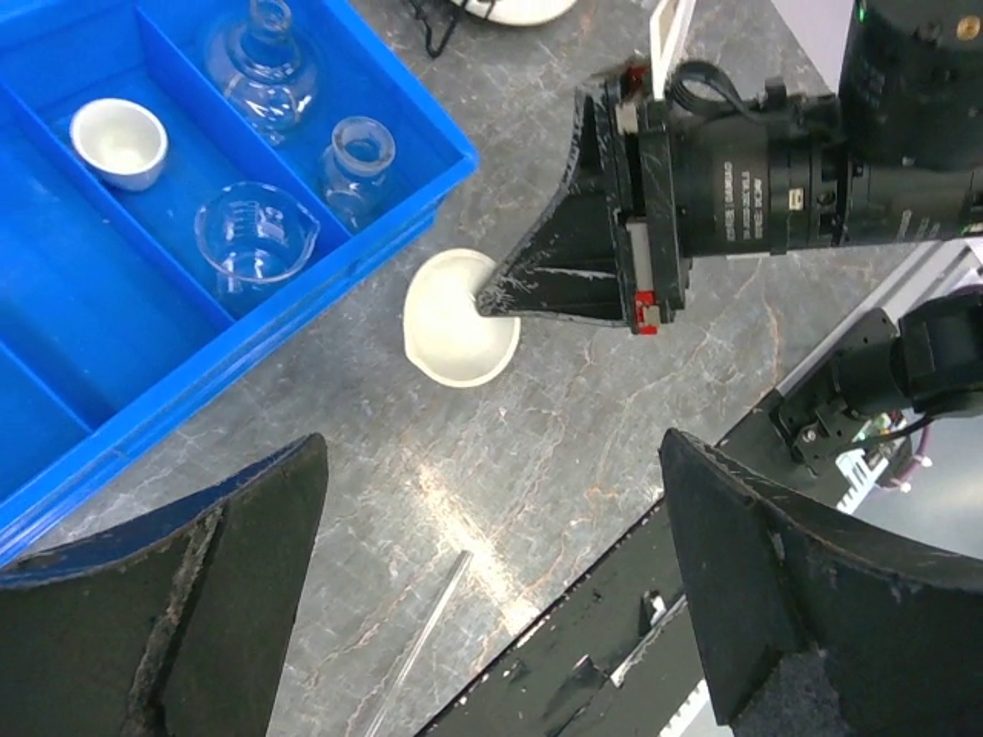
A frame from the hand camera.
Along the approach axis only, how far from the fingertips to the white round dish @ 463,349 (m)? 0.117 m.
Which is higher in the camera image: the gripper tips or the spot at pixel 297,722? The gripper tips.
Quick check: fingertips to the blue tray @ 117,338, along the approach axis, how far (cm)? 15.0 cm.
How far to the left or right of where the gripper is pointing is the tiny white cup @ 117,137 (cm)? Left by 21.5 cm.
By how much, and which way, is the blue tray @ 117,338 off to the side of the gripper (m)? Left by 0.215 m.
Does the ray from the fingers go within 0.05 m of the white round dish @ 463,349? No.
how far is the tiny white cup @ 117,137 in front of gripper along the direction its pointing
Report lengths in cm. 23.8 cm.
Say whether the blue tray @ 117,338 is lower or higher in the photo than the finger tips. Higher.
